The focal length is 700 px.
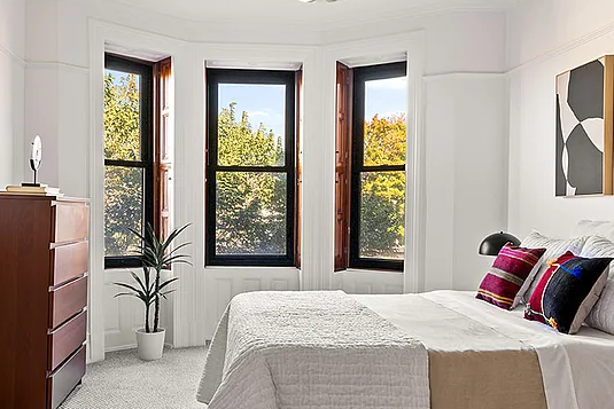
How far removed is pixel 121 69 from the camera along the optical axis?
5564 mm

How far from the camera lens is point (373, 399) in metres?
2.38

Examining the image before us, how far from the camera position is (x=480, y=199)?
17.3ft

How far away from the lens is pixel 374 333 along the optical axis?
267cm

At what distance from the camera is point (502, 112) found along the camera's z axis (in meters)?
5.32

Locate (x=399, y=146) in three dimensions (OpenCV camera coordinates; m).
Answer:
(0.73, -0.47, 5.73)

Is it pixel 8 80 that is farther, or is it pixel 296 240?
pixel 296 240

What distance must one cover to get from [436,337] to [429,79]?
3.05 metres

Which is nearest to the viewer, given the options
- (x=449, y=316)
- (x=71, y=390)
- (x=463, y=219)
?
(x=449, y=316)

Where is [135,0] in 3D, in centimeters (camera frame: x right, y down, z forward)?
(-128, -151, 517)

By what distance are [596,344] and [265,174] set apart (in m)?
3.76

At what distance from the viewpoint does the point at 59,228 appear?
3.76 m

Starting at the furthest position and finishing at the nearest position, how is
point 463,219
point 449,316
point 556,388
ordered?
point 463,219, point 449,316, point 556,388

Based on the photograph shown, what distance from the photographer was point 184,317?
18.6 ft

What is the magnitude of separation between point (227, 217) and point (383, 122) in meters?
1.52

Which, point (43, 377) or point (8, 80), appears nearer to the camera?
point (43, 377)

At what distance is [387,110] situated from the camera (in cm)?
582

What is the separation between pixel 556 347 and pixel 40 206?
2.56 meters

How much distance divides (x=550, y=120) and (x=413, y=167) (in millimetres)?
1145

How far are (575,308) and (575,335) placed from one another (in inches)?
4.4

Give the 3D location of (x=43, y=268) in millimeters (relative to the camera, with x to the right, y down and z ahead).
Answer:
(-1392, 339, 3585)

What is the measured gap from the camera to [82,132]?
4967mm

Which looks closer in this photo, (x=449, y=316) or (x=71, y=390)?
(x=449, y=316)
